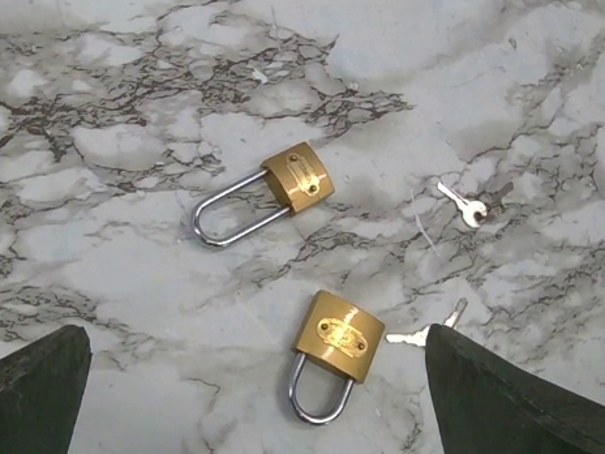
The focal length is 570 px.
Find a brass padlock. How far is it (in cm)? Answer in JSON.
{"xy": [295, 174], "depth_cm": 27.1}
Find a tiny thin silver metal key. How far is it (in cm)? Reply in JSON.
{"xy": [471, 208], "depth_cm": 32.1}
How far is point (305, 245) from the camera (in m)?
0.278
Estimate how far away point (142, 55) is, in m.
0.272
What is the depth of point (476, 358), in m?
0.117
